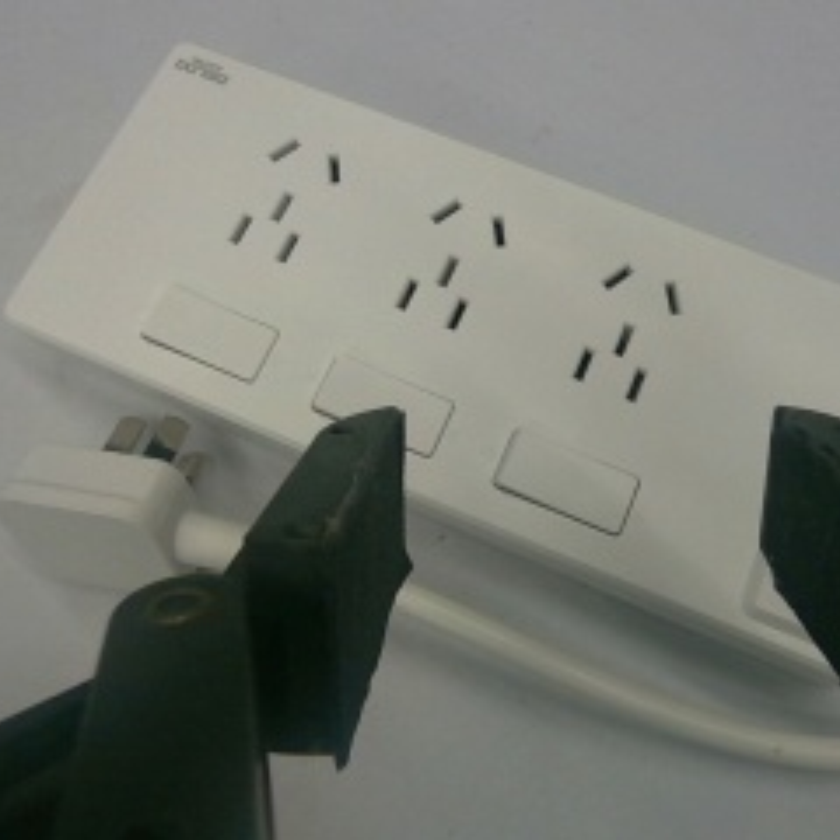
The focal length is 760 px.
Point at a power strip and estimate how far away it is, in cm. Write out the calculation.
Location: (313, 267)
Opposite edges: (426, 511), (559, 184)
Apparent size = √((559 − 426)² + (511 − 184)²) = 353 px
Physical size ≈ 8.5 cm
Depth = focal length × physical size ÷ apparent size = 760 × 8.5 ÷ 353 = 18.3 cm
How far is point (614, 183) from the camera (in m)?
0.21
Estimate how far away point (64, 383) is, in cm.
19.6
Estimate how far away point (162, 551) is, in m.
0.16
